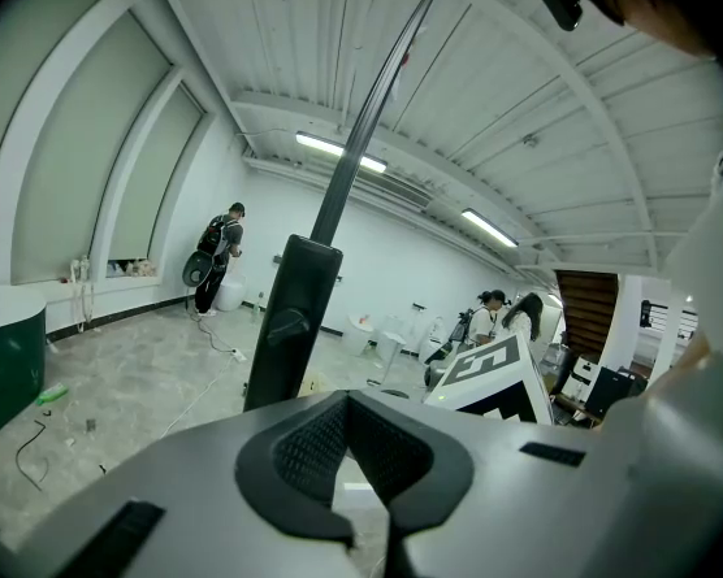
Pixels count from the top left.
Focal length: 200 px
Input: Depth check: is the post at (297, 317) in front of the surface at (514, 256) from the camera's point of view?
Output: yep
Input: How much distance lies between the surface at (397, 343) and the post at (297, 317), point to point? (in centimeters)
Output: about 329.9 cm
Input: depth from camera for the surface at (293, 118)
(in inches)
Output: about 83.1 in
